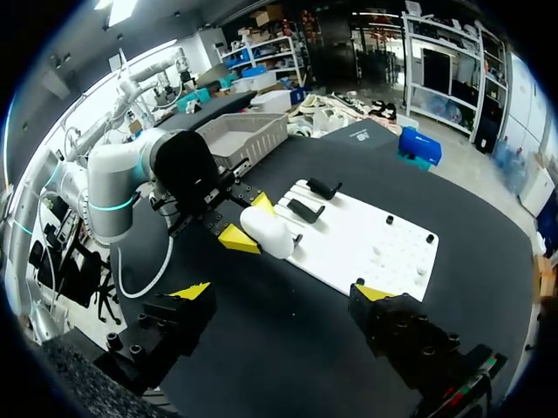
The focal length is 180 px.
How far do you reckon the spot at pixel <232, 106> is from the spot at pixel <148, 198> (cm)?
Somewhere around 103.2 centimeters.
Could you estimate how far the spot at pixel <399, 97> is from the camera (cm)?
The depth is 248.4 centimeters.
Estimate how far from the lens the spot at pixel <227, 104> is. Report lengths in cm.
115.2 centimeters, roughly.
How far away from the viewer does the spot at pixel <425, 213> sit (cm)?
The spot at pixel <425, 213> sits about 27.0 centimeters away.
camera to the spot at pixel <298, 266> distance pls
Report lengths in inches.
Close to 10.7 inches.
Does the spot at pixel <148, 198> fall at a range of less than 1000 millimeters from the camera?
Yes.
